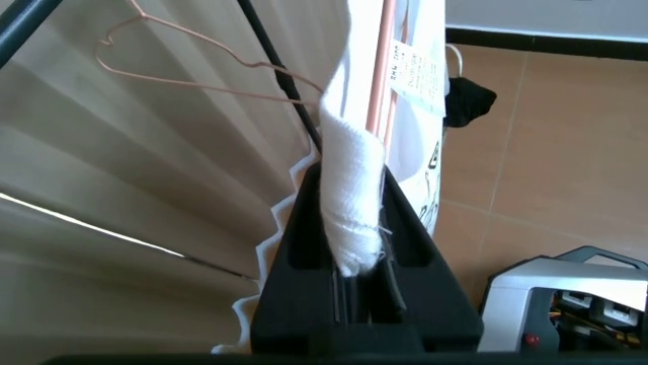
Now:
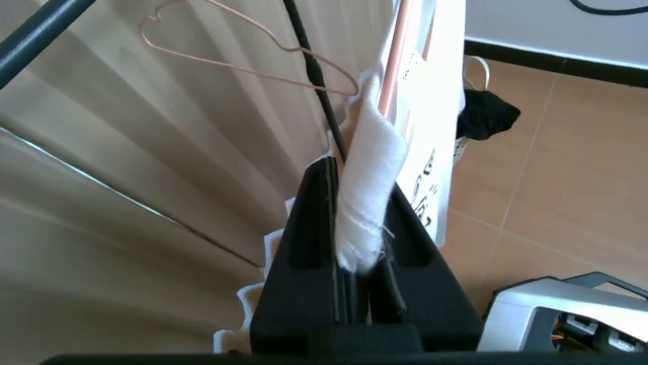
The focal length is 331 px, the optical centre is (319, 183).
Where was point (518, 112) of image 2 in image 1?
[494, 95]
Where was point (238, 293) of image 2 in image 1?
[233, 306]
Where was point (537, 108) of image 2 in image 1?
[511, 89]
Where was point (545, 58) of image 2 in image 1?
[514, 38]
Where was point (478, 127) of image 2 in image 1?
[456, 114]
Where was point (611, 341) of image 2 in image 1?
[606, 312]
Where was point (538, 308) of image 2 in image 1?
[533, 289]
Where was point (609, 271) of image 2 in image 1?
[597, 243]
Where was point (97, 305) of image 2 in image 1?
[86, 344]
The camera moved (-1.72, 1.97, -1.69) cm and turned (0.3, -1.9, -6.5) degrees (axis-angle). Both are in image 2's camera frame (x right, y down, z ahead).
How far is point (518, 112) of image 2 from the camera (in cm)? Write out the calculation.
Match in image 1: (494, 95)
Lens distortion: small
With the camera's turn undone = (494, 95) rotated by (-0.3, 1.9, 6.5) degrees = (517, 117)
Disparity in y = 117 − 112 = 5 px, too small to triangulate
Depth ≈ 109.3 cm
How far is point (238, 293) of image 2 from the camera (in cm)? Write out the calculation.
Match in image 1: (233, 306)
Lens distortion: small
With the camera's turn undone = (233, 306) rotated by (-0.3, 1.9, 6.5) degrees = (231, 297)
Disparity in x = 231 − 238 = -7 px, too small to triangulate
Depth ≈ 132.8 cm
